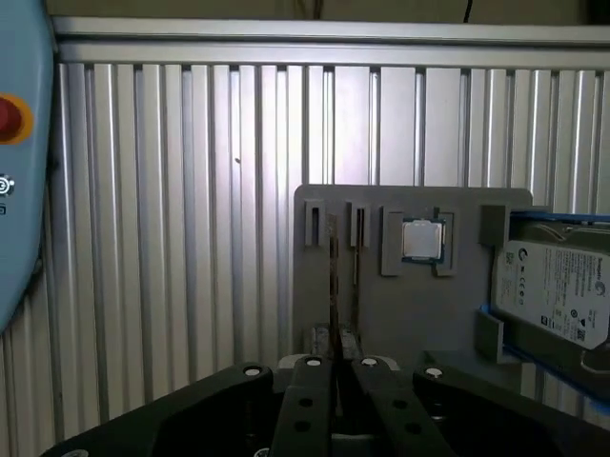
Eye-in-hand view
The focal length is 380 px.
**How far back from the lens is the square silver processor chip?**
Approximately 31.0 centimeters

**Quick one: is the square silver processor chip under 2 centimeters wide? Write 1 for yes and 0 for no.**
0

